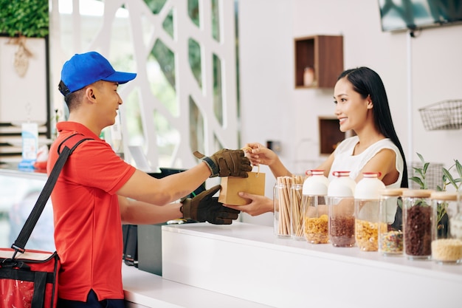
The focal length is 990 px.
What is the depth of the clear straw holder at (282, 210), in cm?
314.2
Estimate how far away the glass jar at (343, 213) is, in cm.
291.1
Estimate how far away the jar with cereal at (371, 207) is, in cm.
284.4
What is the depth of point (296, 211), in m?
3.105
